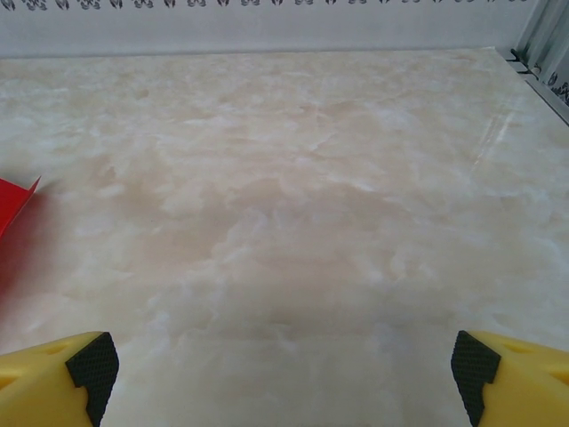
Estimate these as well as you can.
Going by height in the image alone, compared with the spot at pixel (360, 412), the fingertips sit higher.
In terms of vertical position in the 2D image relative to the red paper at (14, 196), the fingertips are further down.
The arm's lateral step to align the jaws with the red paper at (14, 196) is 7.2 inches to the left.
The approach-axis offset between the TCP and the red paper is 5.8 inches.
